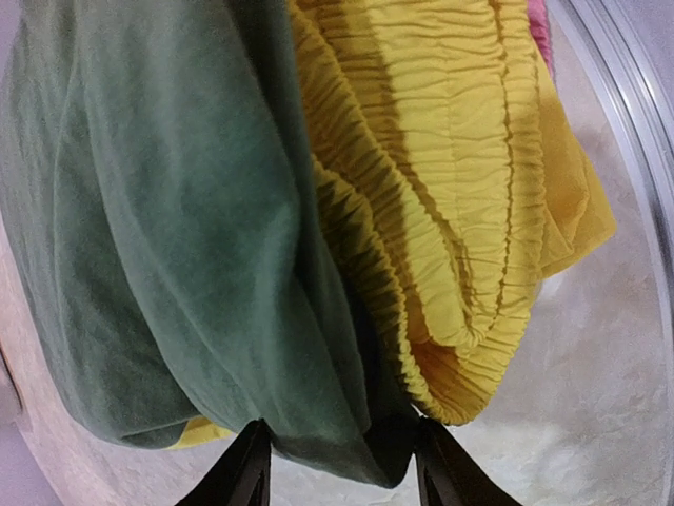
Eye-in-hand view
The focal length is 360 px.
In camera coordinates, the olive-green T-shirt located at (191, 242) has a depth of 7.1 cm.
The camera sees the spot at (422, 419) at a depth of 8.8 cm.
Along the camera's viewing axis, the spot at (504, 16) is 6.8 cm out.
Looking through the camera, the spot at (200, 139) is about 6.2 cm away.
